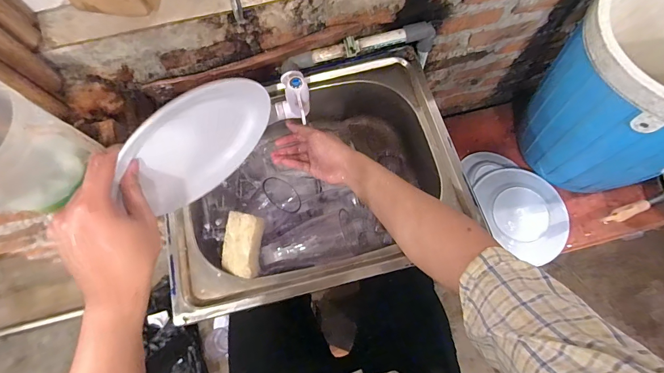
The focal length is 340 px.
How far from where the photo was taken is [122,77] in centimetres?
55.7

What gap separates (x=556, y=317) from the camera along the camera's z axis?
0.326m

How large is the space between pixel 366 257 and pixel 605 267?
1.058 meters

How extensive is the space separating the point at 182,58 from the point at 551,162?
32.28 inches

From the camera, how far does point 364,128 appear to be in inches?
28.23

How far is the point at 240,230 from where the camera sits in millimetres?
534

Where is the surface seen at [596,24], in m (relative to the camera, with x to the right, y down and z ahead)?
(0.421, -0.258, 0.543)

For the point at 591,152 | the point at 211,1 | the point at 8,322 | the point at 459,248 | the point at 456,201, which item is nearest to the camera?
the point at 459,248

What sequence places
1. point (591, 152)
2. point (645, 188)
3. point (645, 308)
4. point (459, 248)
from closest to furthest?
point (459, 248) → point (591, 152) → point (645, 188) → point (645, 308)

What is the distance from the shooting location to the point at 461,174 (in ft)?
1.828

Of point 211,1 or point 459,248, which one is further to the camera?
point 211,1

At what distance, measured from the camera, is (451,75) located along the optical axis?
76.2cm

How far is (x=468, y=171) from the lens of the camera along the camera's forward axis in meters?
0.882

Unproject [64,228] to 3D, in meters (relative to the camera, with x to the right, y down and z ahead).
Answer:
(-0.240, 0.038, 0.306)

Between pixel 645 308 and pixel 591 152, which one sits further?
pixel 645 308

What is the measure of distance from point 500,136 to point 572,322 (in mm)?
700

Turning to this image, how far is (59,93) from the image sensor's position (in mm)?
497

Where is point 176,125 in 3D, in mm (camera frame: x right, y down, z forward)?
(-191, -75, 418)

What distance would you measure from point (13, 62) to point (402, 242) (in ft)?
1.848

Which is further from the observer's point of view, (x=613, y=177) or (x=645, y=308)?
(x=645, y=308)

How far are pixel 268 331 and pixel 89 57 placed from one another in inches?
21.98

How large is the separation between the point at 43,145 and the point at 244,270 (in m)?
0.298

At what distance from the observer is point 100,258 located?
0.317 m
